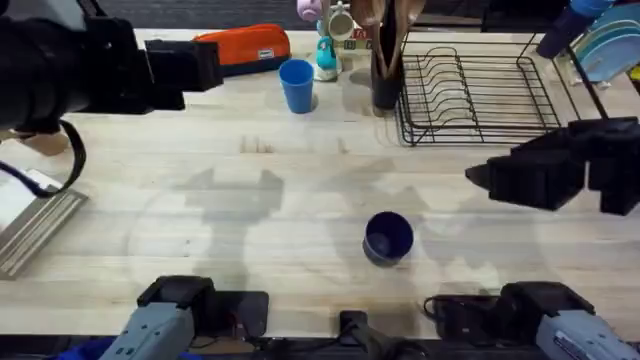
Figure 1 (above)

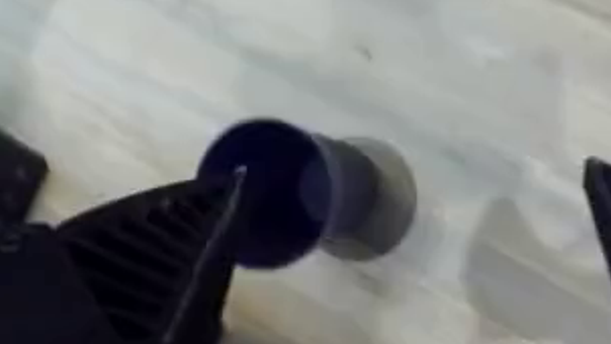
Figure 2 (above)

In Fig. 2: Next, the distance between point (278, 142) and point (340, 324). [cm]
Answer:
Roughly 12.6 cm.
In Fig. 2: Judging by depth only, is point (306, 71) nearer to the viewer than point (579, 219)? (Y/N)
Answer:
N.
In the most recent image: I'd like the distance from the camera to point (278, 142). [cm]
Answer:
Roughly 42.2 cm.
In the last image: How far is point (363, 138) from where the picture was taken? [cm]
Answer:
Roughly 46.0 cm.
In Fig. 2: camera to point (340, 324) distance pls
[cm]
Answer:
Roughly 46.7 cm.
